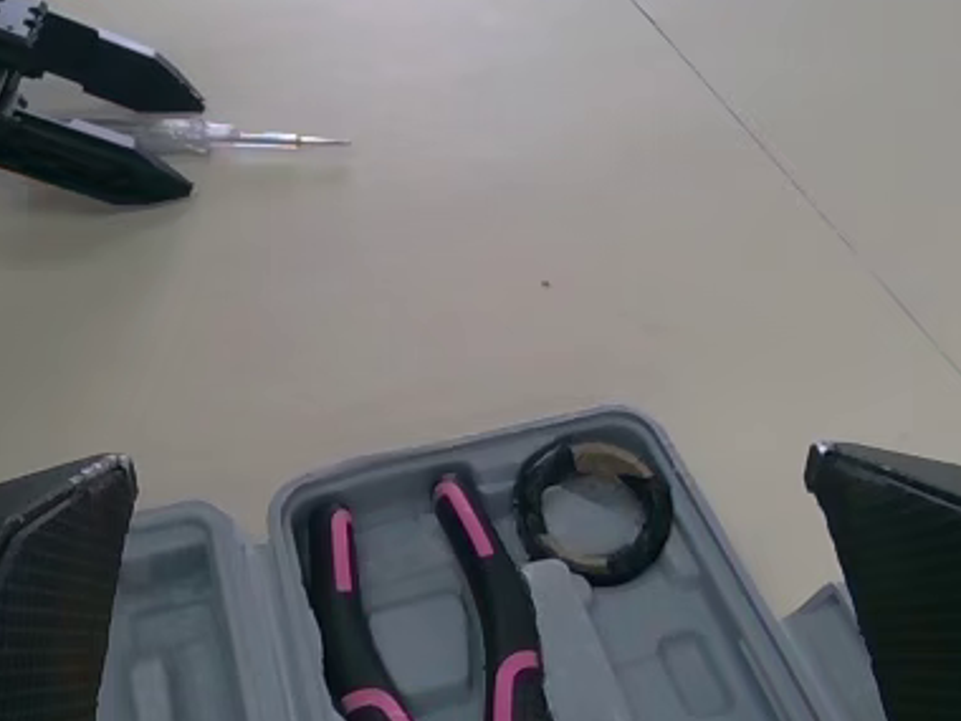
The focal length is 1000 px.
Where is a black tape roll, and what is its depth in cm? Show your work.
Location: (560, 461)
Opposite edges: (520, 476), (662, 541)
Apparent span = √((662 − 520)² + (541 − 476)²) = 156 px
Actual span ≈ 4.5 cm
Depth = focal length × actual span / apparent span = 1000 × 4.5 / 156 = 28.8 cm
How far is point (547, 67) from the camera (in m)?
0.483
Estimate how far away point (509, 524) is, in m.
0.293
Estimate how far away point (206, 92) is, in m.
0.464
